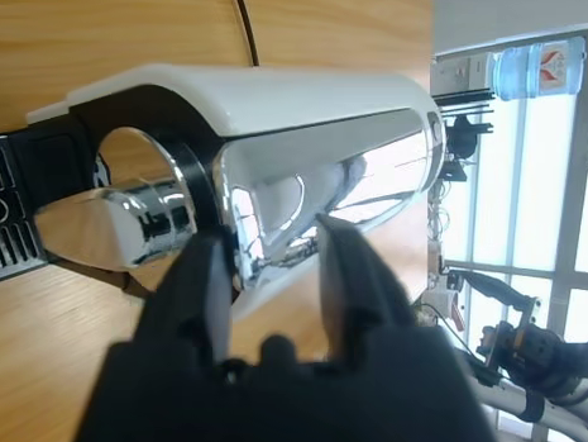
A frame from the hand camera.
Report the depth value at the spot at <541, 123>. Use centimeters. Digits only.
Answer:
202.7
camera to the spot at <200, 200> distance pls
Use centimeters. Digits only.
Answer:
12.4
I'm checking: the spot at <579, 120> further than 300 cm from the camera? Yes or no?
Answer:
no
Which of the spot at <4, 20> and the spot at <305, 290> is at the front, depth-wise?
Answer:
spot at <4, 20>
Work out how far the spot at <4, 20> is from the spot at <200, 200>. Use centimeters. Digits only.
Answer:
21.7
